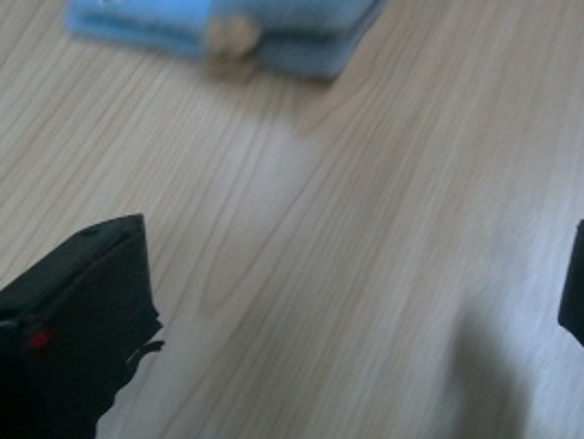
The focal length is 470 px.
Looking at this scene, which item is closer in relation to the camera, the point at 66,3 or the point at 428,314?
the point at 428,314

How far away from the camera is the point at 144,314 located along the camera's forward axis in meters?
0.08

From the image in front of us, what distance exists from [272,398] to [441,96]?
0.342ft

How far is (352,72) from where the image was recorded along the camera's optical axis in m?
0.16

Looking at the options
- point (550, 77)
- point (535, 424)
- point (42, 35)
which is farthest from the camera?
point (42, 35)

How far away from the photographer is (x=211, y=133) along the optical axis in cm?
15.0

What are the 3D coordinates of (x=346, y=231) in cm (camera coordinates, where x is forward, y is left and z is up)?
(13.2, -1.5, -0.3)

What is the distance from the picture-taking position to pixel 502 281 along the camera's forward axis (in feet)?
0.40

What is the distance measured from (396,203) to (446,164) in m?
0.02

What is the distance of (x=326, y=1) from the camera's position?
0.12 meters

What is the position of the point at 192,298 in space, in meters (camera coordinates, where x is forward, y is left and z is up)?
(0.127, 0.027, -0.021)

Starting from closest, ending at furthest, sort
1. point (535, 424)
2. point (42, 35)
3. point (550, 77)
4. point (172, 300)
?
point (535, 424) < point (172, 300) < point (550, 77) < point (42, 35)

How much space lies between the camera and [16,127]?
0.16 meters

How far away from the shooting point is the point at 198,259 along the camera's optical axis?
0.433ft

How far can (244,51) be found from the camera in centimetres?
14.5

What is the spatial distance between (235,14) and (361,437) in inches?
4.69

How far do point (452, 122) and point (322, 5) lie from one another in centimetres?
5.4

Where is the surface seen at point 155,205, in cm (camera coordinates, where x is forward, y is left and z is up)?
(14.1, 4.0, 0.4)

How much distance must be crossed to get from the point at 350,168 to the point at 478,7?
0.08 metres

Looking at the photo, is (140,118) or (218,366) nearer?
(218,366)

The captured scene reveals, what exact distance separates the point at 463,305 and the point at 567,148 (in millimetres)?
61

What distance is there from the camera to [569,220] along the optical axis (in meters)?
0.13

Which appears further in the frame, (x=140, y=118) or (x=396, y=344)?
(x=140, y=118)
